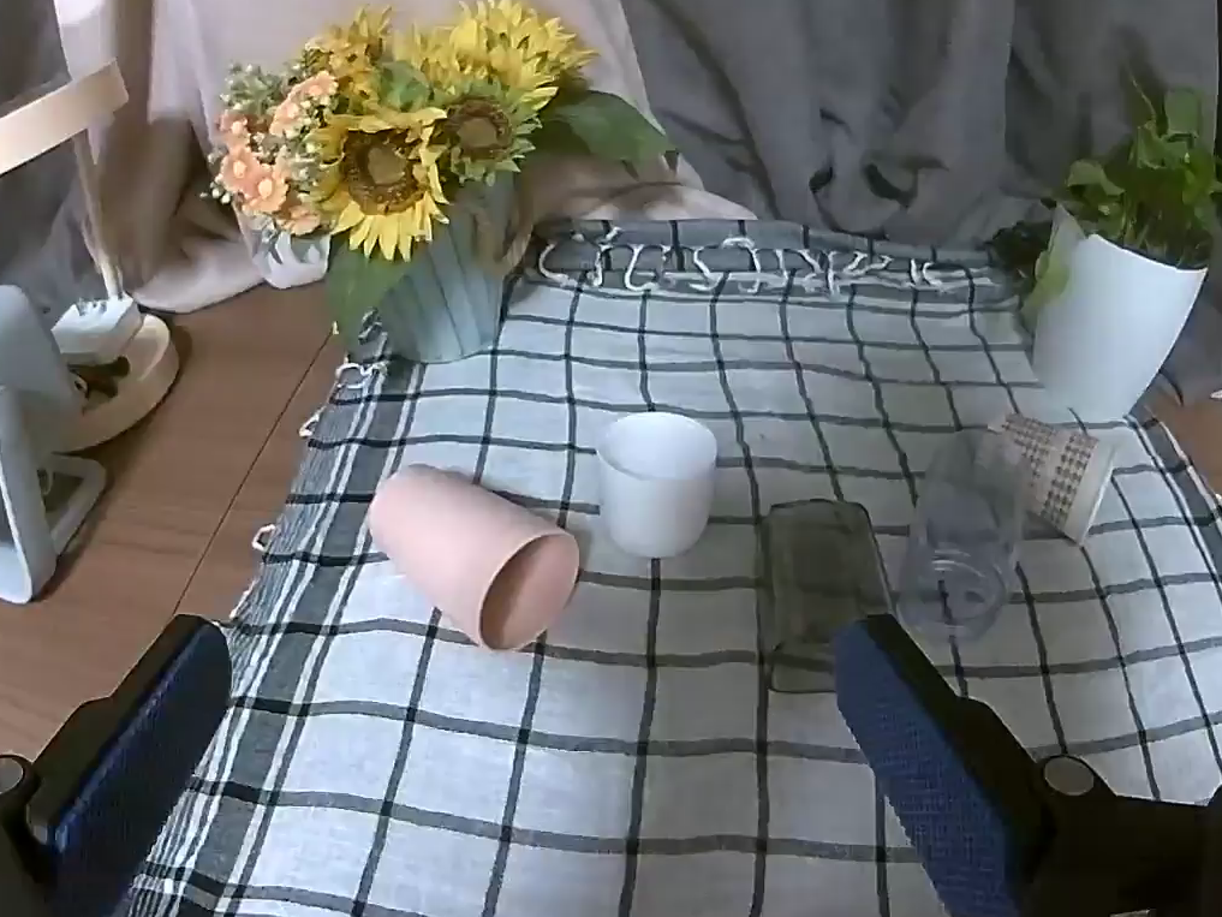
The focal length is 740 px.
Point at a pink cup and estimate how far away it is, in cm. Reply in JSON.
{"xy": [475, 553], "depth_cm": 35.2}
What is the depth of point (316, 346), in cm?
63.2
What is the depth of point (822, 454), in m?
0.475
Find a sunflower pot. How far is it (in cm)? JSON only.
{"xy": [440, 292], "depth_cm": 53.9}
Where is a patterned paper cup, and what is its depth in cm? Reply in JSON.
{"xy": [1057, 469], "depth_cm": 37.2}
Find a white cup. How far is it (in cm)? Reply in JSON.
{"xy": [657, 482], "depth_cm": 37.8}
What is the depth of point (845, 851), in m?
0.272
